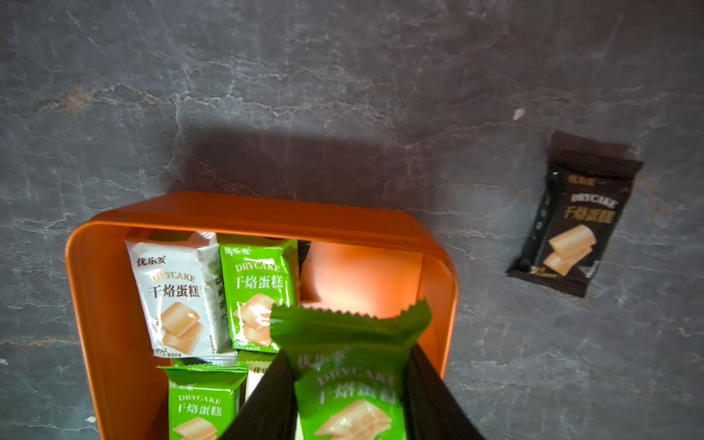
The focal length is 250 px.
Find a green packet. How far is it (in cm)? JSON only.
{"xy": [260, 261], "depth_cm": 14.8}
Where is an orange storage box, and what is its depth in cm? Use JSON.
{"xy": [416, 278], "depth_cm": 17.9}
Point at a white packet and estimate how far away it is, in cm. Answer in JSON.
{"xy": [177, 269], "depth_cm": 14.5}
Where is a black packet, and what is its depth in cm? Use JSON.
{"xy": [587, 180], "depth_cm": 14.8}
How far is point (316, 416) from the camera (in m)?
0.085
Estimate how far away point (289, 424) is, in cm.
8.0
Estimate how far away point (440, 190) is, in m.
0.166
